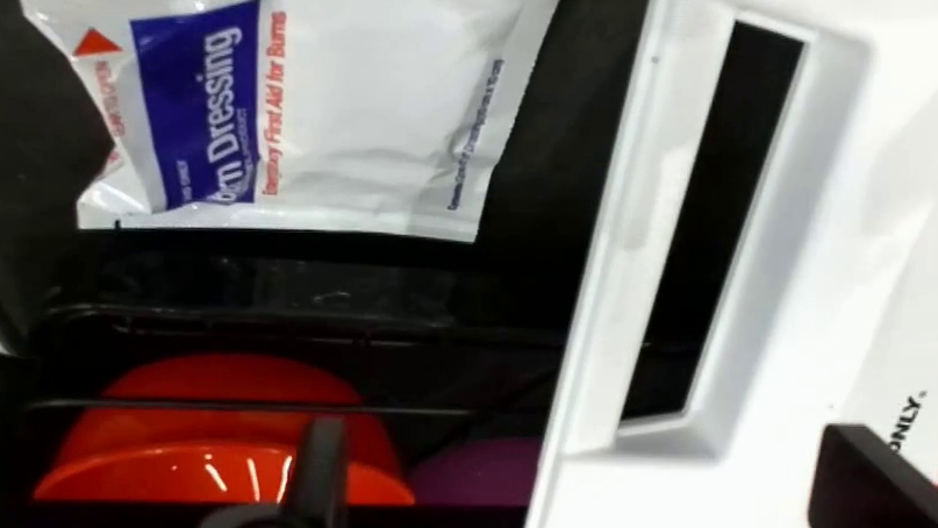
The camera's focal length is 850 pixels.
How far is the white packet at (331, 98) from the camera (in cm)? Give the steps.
Actual span ≈ 12.5 cm
Edges: (87, 89), (518, 105)
Apparent span = √((518 - 87)² + (105 - 89)²) = 431 px
Distance = focal length · actual span / apparent span = 850 · 12.5 / 431 = 24.7 cm
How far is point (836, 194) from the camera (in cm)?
19.1
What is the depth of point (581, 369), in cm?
22.5
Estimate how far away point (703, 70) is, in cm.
18.8
